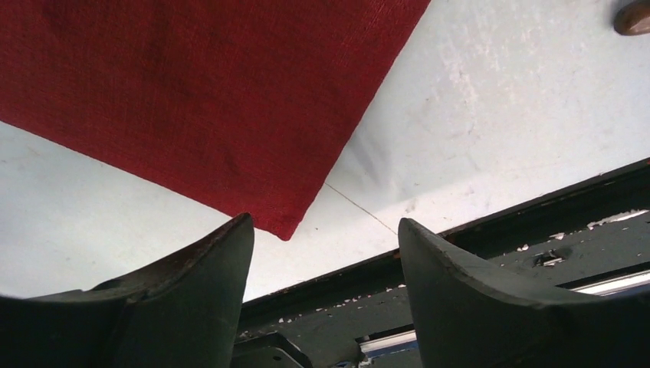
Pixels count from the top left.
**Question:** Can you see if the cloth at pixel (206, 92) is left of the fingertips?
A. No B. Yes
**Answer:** B

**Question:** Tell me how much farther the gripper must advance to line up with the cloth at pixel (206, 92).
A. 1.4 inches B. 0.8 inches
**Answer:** A

